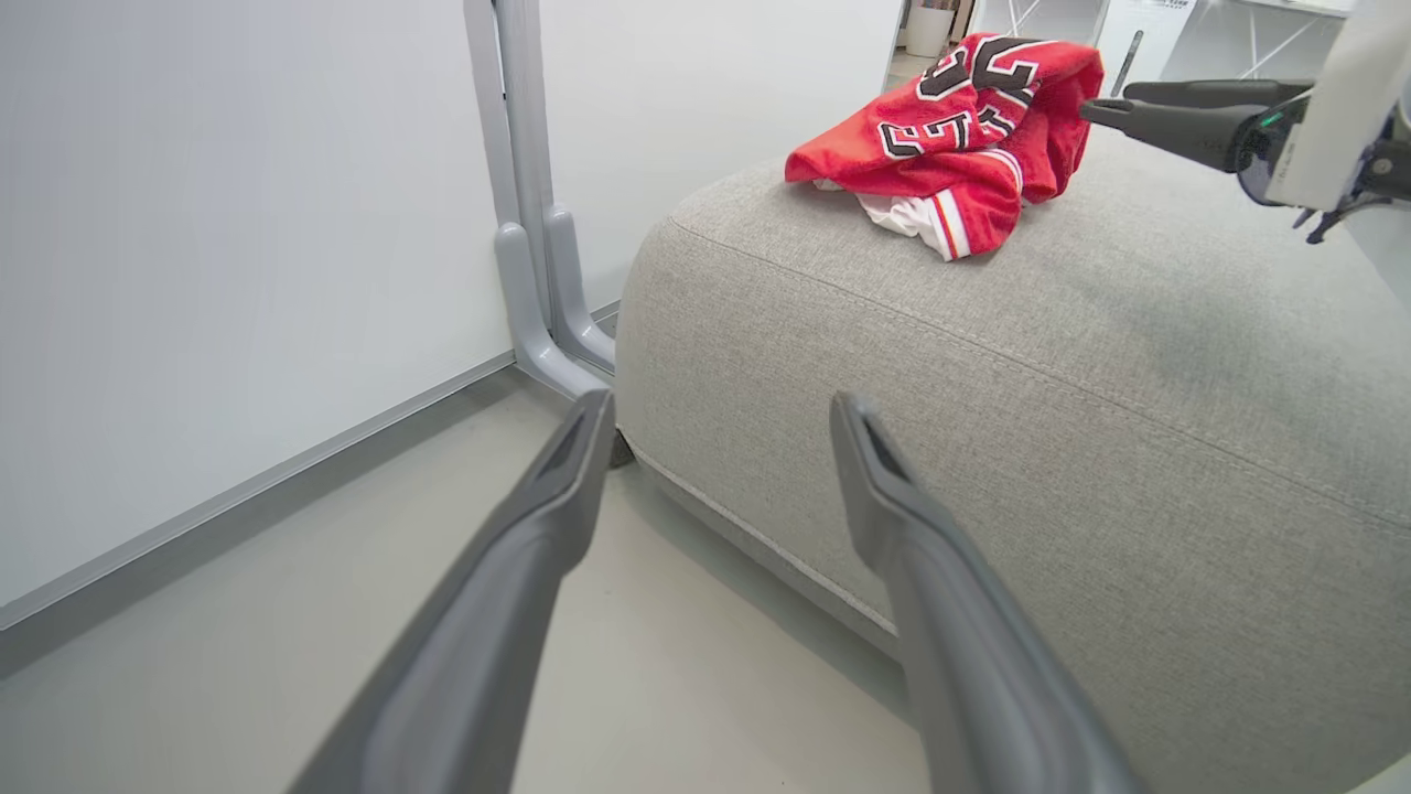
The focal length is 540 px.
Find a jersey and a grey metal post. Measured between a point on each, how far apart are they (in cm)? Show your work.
Jersey: pixel (947, 142), depth ~ 32.5 cm
Grey metal post: pixel (529, 221), depth ~ 60.2 cm
Gap across the image ~ 34.4 cm
Depth gap = 60.2 - 32.5 = 27.7 cm
Distance = sqrt(gap across the image**2 + depth gap**2) = sqrt(34.4**2 + 27.7**2) = 44.2 cm
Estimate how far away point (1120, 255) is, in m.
0.32
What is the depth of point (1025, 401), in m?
0.28
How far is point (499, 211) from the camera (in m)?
0.57
